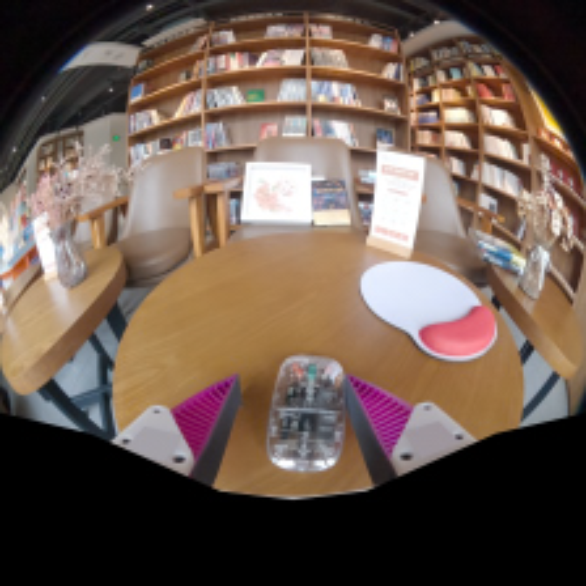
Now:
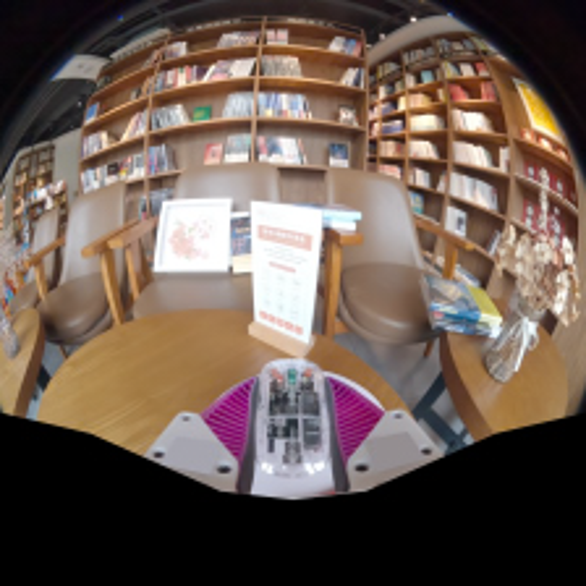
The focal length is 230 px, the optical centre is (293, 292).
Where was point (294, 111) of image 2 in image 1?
[344, 98]
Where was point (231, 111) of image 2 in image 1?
[286, 95]
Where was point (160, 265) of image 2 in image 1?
[247, 215]
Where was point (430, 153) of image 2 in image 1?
[463, 143]
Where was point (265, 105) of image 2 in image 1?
[317, 92]
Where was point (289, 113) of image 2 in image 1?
[340, 100]
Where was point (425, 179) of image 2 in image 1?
[460, 167]
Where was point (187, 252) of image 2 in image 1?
[271, 206]
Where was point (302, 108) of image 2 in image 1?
[351, 96]
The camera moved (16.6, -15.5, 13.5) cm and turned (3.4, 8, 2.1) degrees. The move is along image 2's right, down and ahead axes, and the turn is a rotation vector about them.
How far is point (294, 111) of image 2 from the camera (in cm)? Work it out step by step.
Match in image 1: (344, 98)
Lens distortion: too large to triangulate
Depth ≈ 131.1 cm
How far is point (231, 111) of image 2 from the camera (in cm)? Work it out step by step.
Match in image 1: (286, 95)
Lens distortion: too large to triangulate
Depth ≈ 125.0 cm
